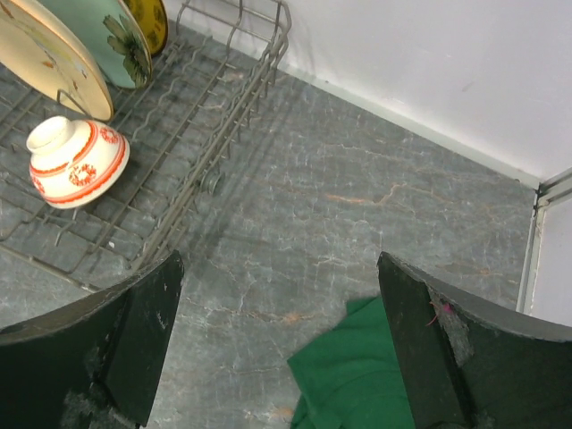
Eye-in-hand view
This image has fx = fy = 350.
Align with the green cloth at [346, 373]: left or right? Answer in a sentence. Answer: Compared with the jaws, the green cloth at [346, 373] is off to the right.
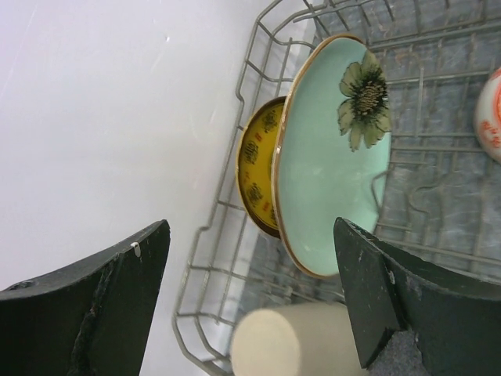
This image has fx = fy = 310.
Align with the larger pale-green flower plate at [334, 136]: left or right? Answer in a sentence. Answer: Compared with the jaws, the larger pale-green flower plate at [334, 136] is off to the right.
